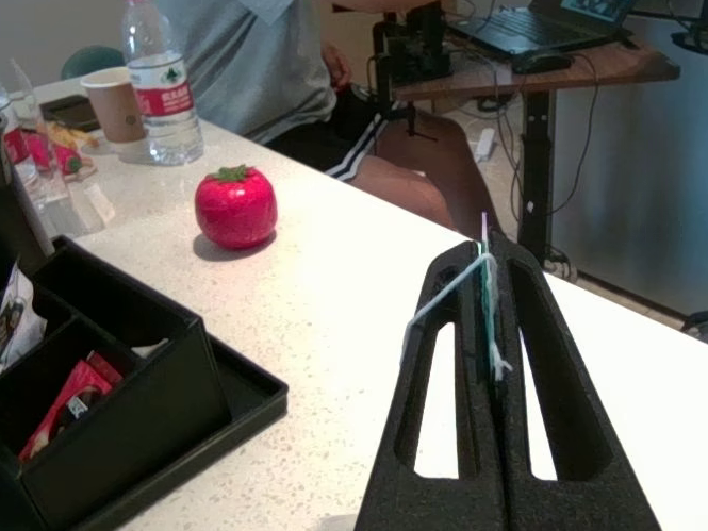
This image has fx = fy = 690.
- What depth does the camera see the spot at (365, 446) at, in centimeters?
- Approximately 42.9 cm.
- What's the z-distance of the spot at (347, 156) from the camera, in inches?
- Approximately 51.7 in.
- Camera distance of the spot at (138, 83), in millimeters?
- Approximately 852 mm.
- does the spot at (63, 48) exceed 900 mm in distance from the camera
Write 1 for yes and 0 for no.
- 1
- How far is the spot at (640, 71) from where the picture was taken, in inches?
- Approximately 46.0 in.
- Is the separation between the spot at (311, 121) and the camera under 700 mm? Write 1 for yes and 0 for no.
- 0
